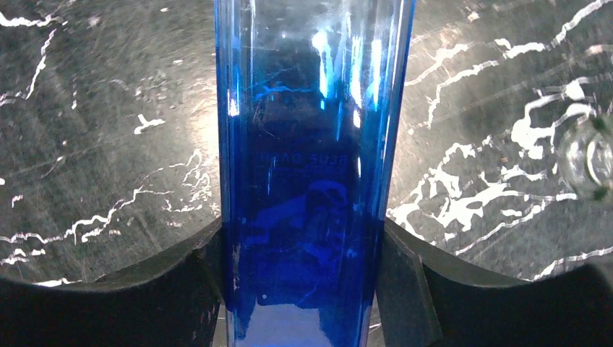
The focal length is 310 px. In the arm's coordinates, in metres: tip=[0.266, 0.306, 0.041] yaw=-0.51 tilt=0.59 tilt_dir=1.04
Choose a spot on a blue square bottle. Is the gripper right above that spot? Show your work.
Blue square bottle: at (311, 54)
Going straight down, the gripper lands at: (303, 216)
Offset right in the image ~ 0.003 m
Offset up in the image ~ 0.069 m
Image right, in the arm's axes = (cos(yaw), sin(yaw)) = (cos(-0.51), sin(-0.51)) = (0.873, -0.488)
Image up, in the arm's axes = (-sin(yaw), cos(yaw)) = (0.488, 0.873)
Move = offset right * image right + offset up * image up = 0.003 * (0.873, -0.488) + 0.069 * (0.488, 0.873) = (0.036, 0.059) m
Goal = tip + move = (0.266, 0.306) + (0.036, 0.059) = (0.302, 0.365) m
Distance to move = sqrt(0.036**2 + 0.059**2) = 0.069 m
Lined up (within 0.02 m)? 0.069 >= 0.02, so no
